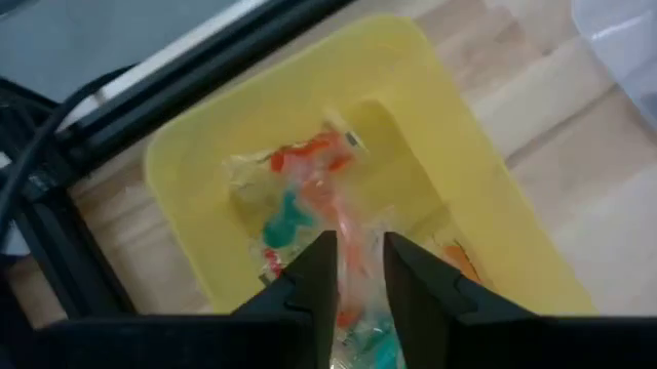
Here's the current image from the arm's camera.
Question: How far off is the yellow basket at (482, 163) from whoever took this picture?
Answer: Maybe 147 mm.

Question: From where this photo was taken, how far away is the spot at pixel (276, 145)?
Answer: The depth is 185 mm.

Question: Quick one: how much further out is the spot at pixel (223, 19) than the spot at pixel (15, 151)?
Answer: 34 mm, approximately.

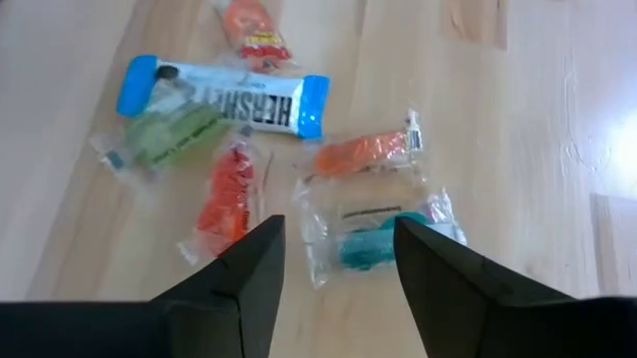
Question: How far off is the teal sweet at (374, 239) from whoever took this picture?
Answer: Maybe 140 mm.

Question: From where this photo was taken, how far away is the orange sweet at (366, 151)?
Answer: The depth is 151 mm.

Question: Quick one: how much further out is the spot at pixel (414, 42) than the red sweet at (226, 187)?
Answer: 50 mm, approximately.

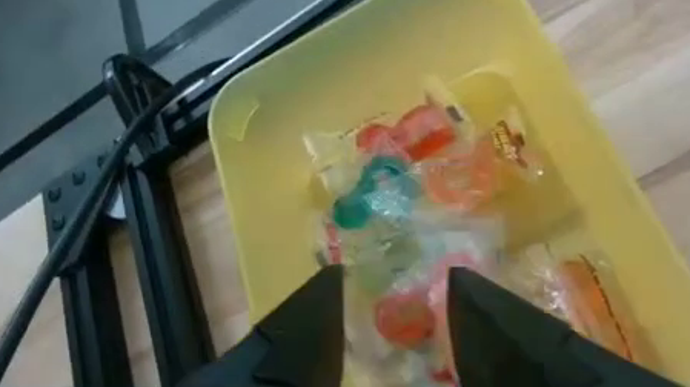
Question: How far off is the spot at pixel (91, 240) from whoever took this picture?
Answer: Maybe 279 mm.

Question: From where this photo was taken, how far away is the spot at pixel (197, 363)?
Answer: The depth is 229 mm.

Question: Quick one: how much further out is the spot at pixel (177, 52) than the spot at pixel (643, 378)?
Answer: 1515 mm, approximately.

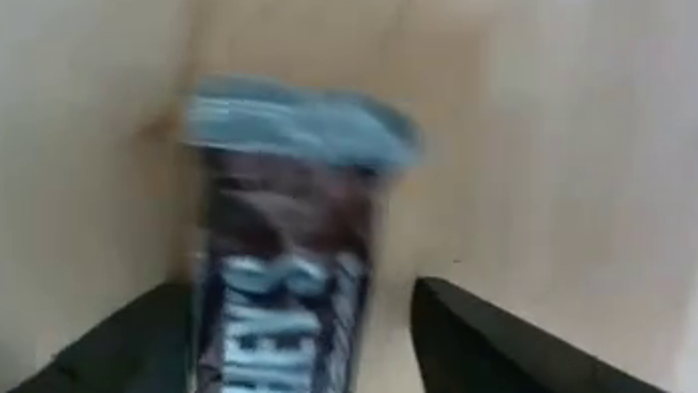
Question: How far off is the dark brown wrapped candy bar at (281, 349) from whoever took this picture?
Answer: Maybe 87 mm.

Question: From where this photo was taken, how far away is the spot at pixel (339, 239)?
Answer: The depth is 86 mm.

